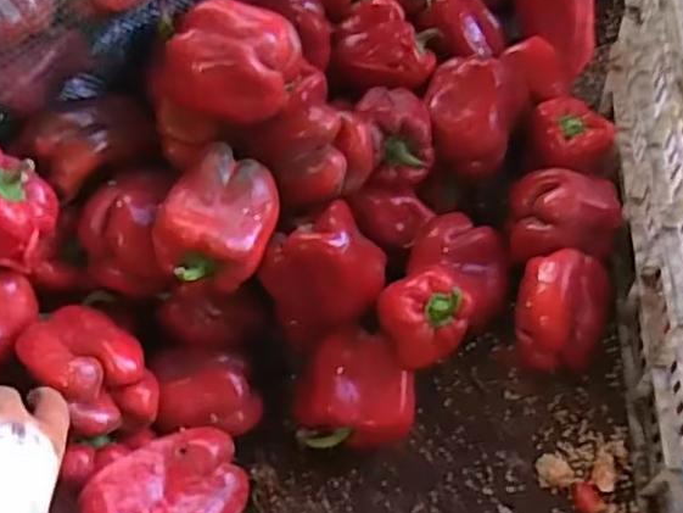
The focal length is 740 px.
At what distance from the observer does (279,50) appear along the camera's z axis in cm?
59.4

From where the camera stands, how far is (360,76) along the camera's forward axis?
737mm

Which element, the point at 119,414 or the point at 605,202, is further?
the point at 605,202

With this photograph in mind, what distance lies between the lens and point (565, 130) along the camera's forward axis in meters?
0.70

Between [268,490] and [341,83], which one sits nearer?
[268,490]

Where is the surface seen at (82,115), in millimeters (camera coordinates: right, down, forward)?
(-227, -124, 660)

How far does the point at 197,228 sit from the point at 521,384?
311 mm

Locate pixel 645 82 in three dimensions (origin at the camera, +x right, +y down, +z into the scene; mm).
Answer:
(259, -148, 610)

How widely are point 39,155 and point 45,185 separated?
3.6 centimetres

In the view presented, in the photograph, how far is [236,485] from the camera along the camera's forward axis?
59.2 cm

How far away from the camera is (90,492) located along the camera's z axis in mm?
550

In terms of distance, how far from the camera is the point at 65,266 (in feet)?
2.15

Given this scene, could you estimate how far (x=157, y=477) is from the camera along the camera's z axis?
56.8 centimetres

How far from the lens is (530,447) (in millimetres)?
631

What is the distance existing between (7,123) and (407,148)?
34.8 centimetres

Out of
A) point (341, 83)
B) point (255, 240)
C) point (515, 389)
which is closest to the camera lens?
point (255, 240)

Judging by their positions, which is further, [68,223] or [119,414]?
[68,223]

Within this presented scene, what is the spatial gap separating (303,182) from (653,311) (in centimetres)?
31.4

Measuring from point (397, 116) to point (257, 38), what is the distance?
144 mm

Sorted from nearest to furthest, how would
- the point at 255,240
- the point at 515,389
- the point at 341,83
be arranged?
1. the point at 255,240
2. the point at 515,389
3. the point at 341,83

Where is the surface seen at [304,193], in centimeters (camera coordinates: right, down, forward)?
(-3.0, -5.4, 62.5)

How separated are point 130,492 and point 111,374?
9.2 centimetres

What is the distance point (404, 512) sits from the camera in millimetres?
625
